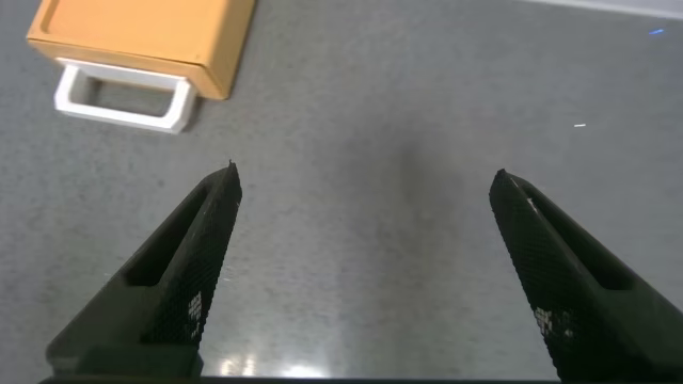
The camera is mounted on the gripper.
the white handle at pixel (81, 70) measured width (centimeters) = 6.2
